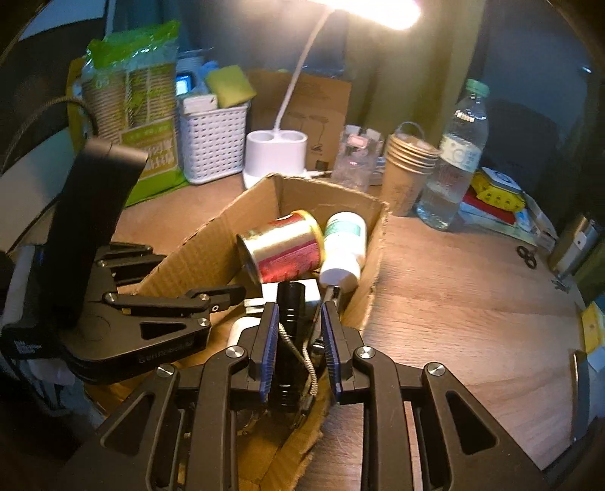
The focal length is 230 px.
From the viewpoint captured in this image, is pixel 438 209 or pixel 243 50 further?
pixel 243 50

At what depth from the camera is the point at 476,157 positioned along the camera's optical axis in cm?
22.5

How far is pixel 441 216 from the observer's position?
303mm

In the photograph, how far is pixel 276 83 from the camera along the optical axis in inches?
11.21

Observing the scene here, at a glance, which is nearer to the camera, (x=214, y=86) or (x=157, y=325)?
(x=157, y=325)

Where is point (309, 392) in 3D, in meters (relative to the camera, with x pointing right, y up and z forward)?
(0.006, -0.086, 0.118)

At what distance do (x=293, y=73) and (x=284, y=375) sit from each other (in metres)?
0.354

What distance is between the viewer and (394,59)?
299 mm

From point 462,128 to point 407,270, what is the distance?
0.661 ft

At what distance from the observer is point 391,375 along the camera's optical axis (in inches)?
2.54

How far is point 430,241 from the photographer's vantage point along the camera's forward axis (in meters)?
0.293

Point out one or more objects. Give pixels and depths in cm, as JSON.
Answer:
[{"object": "can", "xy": [283, 245], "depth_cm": 18.0}, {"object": "box", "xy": [211, 245], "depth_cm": 18.0}, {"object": "flashlight", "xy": [289, 317], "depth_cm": 14.1}]

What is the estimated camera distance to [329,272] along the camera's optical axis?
181 millimetres

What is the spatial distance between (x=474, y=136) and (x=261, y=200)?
28.2 centimetres

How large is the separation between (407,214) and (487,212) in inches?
8.25

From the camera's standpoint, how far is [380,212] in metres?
0.219

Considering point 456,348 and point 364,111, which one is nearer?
point 456,348

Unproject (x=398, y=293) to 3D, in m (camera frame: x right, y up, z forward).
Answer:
(0.104, -0.049, 0.224)
